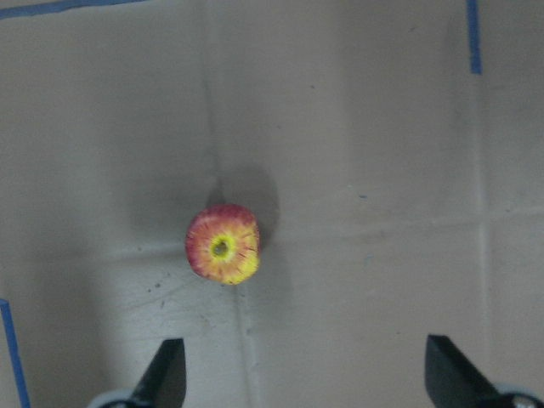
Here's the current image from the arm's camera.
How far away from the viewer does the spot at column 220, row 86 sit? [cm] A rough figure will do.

36

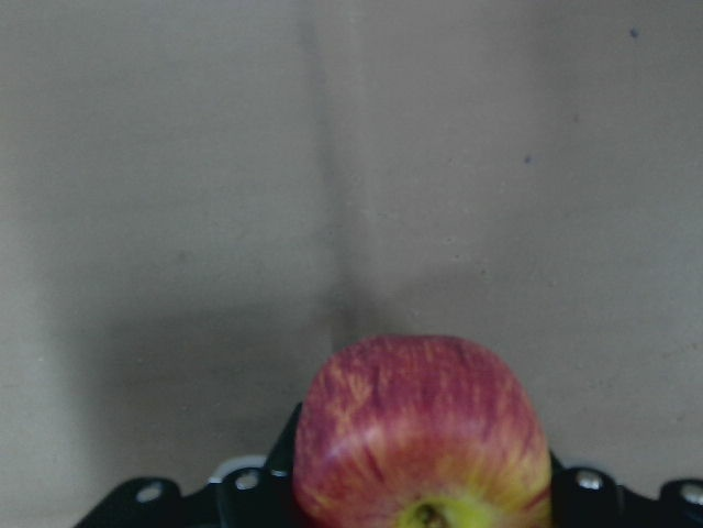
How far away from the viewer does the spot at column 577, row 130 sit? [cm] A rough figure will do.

15

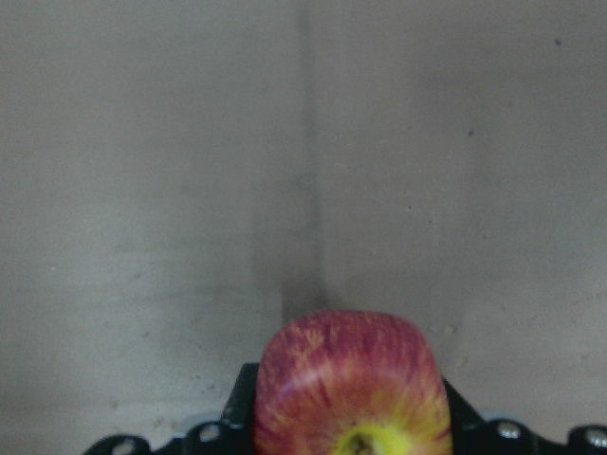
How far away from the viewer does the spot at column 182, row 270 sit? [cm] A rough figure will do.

17

